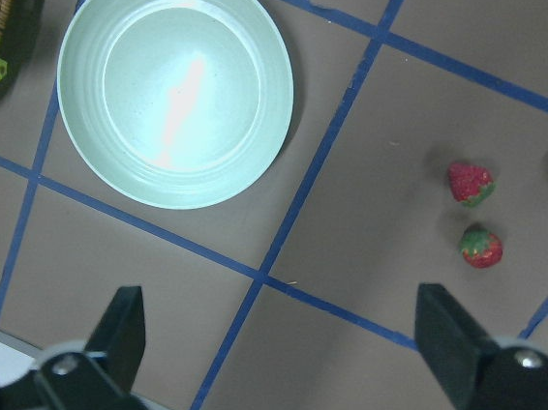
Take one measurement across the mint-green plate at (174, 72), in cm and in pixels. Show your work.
Actual size ≈ 19.4 cm
Edge pixels: (65, 122), (285, 49)
Apparent size = √((285 - 65)² + (122 - 49)²) = 232 px
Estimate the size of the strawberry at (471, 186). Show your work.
Actual size ≈ 3.2 cm
Edge pixels: (471, 165), (471, 206)
Apparent size = 206 - 165 = 41 px
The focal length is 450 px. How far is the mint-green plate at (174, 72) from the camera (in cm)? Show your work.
Depth = focal length × actual size / apparent size = 450 × 19.4 / 232 = 37.6 cm
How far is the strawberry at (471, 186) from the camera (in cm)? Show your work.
Depth = focal length × actual size / apparent size = 450 × 3.2 / 41 = 35.1 cm
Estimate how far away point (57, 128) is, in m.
0.415
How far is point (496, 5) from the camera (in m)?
0.339
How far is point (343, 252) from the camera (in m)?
0.410
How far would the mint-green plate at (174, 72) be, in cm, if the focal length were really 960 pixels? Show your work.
Depth = focal length × actual size / apparent size = 960 × 19.4 / 232 = 80.3 cm
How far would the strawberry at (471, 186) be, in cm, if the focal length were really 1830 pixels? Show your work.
Depth = focal length × actual size / apparent size = 1830 × 3.2 / 41 = 142.8 cm
